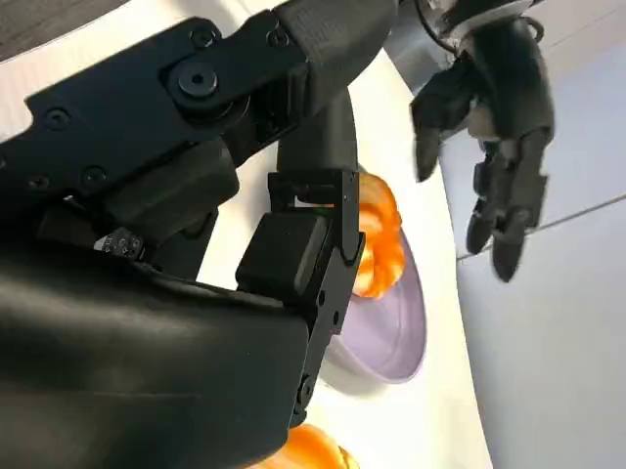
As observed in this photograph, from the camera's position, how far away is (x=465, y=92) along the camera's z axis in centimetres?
25.2

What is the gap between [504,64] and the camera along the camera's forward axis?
0.766ft

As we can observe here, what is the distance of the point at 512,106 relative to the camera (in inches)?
9.23
